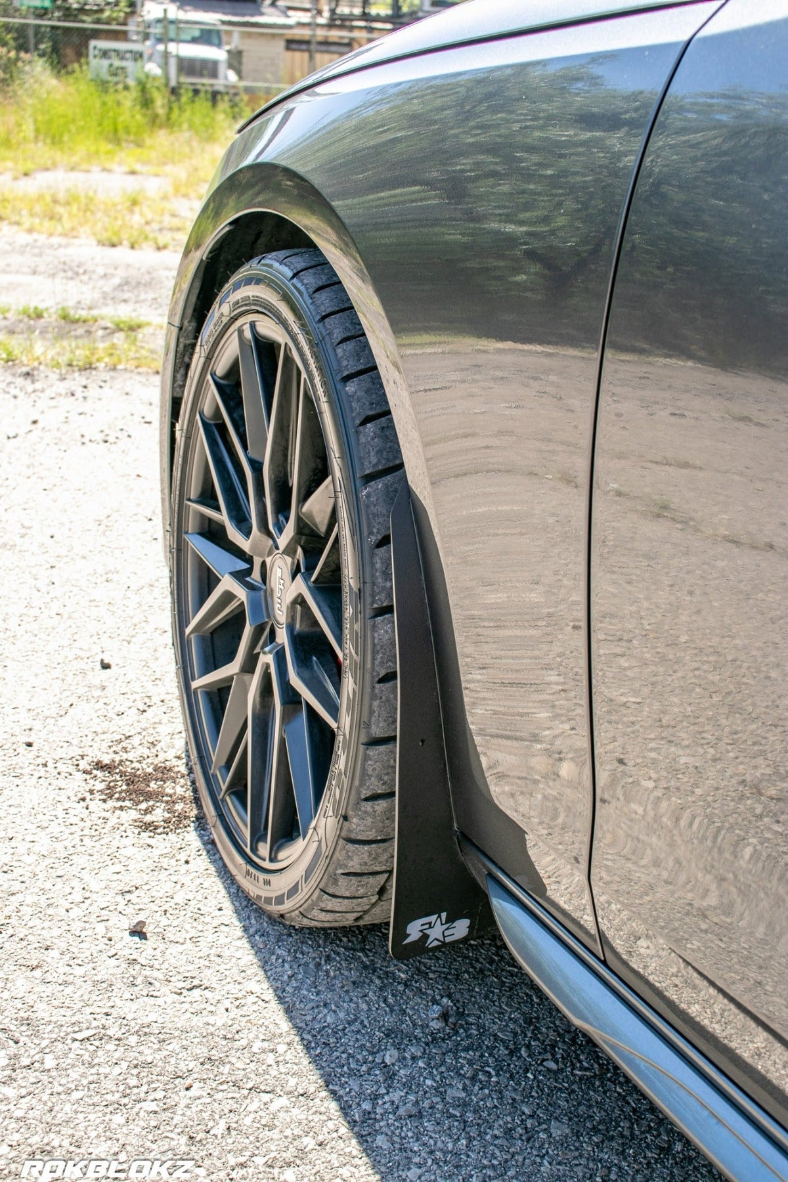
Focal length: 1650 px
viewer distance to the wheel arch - 1.74m
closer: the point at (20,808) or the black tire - the black tire
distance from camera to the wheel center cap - 1.61m
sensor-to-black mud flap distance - 1.39m
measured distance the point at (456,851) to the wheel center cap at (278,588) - 0.34m
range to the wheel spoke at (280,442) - 1.61m
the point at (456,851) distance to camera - 1.41m
